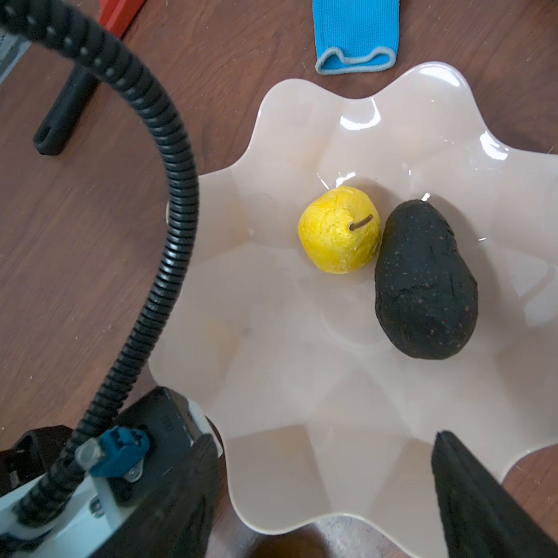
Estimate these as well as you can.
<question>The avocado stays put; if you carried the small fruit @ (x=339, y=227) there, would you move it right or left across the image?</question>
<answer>right</answer>
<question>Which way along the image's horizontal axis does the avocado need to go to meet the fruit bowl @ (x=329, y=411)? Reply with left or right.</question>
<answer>left</answer>
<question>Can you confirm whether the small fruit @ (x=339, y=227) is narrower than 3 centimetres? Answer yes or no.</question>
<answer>No.</answer>
